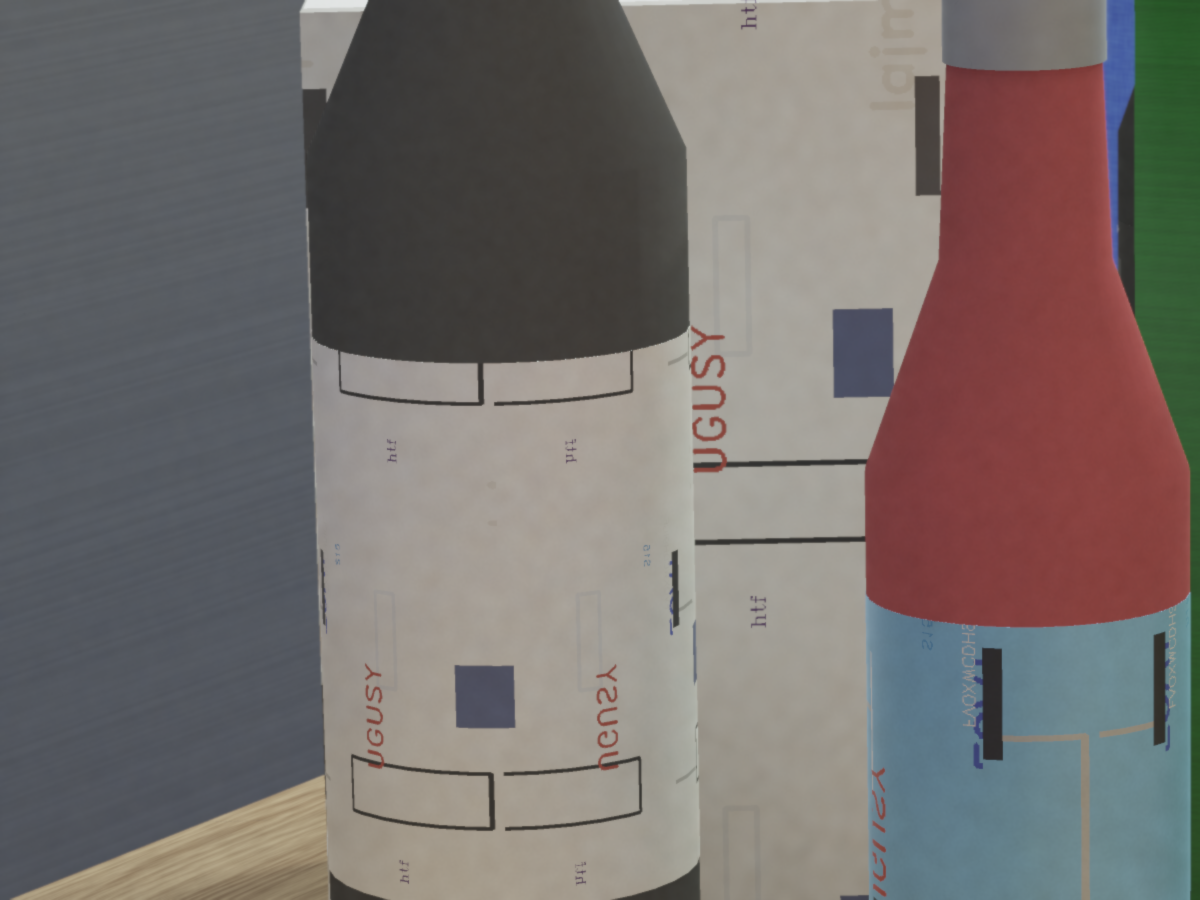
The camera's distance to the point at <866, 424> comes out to 118.0 centimeters.
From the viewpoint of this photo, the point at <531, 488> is 106.0 centimeters away.
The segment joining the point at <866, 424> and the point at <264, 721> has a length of 54.7 centimeters.
